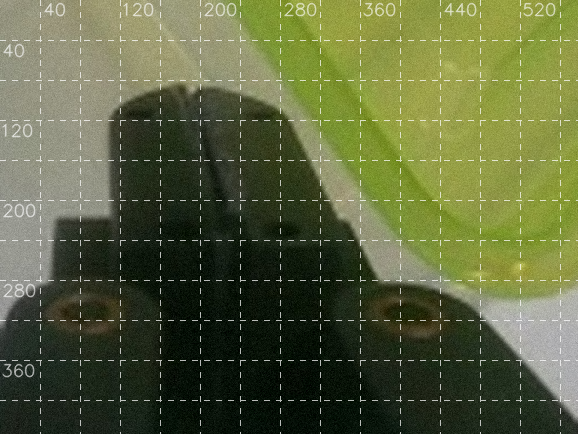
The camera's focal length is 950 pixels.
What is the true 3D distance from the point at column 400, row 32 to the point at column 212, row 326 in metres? The straight-line distance between the point at column 400, row 32 and the point at column 212, row 326 is 0.108m.
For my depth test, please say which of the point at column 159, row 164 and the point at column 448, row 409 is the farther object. In terms of distance to the camera, between the point at column 159, row 164 and the point at column 448, row 409 the larger belongs to the point at column 159, row 164.
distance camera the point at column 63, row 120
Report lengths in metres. The point at column 63, row 120 sits 0.141m from the camera.
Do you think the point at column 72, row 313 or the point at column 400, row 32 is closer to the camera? Of the point at column 72, row 313 and the point at column 400, row 32, the one in front from the camera's view is the point at column 72, row 313.
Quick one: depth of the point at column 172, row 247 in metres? Measured from the camera, the point at column 172, row 247 is 0.082m away.
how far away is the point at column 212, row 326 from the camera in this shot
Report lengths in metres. From the look of it, the point at column 212, row 326 is 0.083m from the camera.
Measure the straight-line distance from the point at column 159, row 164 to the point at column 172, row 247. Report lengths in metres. In the real scene, the point at column 159, row 164 and the point at column 172, row 247 are separated by 0.016m, point to point.
